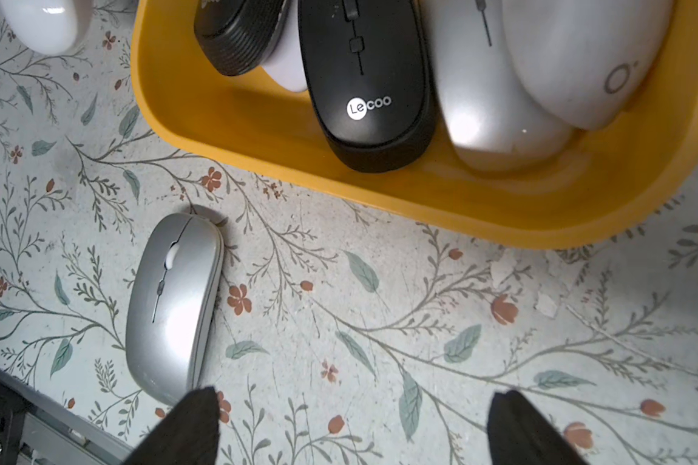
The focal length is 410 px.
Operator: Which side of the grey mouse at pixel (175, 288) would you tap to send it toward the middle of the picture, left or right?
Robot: left
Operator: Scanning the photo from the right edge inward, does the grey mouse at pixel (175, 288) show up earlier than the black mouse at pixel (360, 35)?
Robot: no
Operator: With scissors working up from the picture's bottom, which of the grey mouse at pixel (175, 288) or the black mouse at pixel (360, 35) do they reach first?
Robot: the grey mouse
